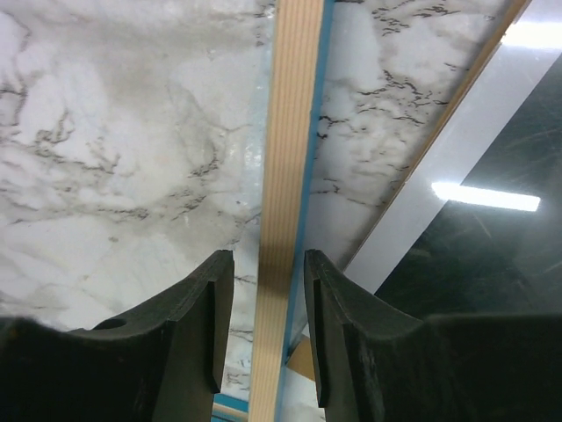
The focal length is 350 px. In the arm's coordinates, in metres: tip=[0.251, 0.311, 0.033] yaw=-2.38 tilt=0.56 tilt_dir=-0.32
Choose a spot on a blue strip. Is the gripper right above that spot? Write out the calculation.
Blue strip: pixel (303, 215)
Spot straight below the gripper: (269, 258)
Gap right in the picture ~ 0.013 m
Gap up in the picture ~ 0.019 m
Picture right, in the arm's axes = (cos(yaw), sin(yaw)) = (cos(-2.38), sin(-2.38)) = (-0.724, -0.690)
Picture up, in the arm's axes = (-sin(yaw), cos(yaw)) = (0.690, -0.724)
Move = gap right * picture right + gap up * picture up = 0.013 * (-0.724, -0.690) + 0.019 * (0.690, -0.724) = (0.004, -0.023) m
New position = tip + move = (0.251, 0.311) + (0.004, -0.023) = (0.255, 0.288) m
Length of the move = sqrt(0.004**2 + (-0.023)**2) = 0.023 m
Lined up (within 0.02 m)? 0.023 >= 0.02, so no
